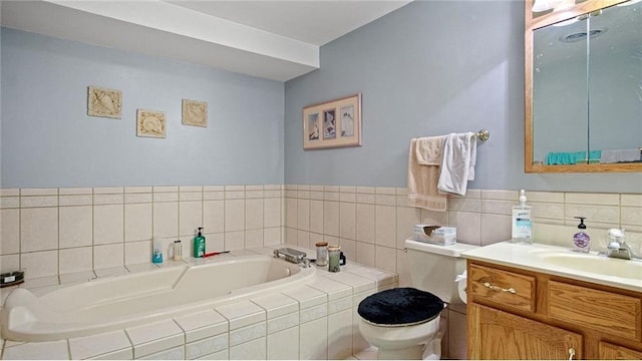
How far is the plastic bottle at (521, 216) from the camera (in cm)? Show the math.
Edge pixels: (521, 189), (521, 242)
Real span: about 26.5 cm
Span in pixels = 242 - 189 = 53 px
Focal length: about 340 px
Depth = focal length * real span / span in pixels = 340 * 26.5 / 53 = 170.0 cm
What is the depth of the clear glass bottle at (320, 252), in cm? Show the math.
Edge pixels: (322, 241), (322, 266)
Real span: about 19.8 cm
Span in pixels = 266 - 241 = 25 px
Depth = focal length * real span / span in pixels = 340 * 19.8 / 25 = 269.3 cm
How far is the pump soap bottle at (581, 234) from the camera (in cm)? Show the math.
Edge pixels: (581, 216), (581, 251)
Real span: about 15.6 cm
Span in pixels = 251 - 216 = 35 px
Depth = focal length * real span / span in pixels = 340 * 15.6 / 35 = 151.5 cm
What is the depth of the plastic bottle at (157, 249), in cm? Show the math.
Edge pixels: (157, 237), (157, 264)
Real span: about 21.9 cm
Span in pixels = 264 - 237 = 27 px
Depth = focal length * real span / span in pixels = 340 * 21.9 / 27 = 275.8 cm
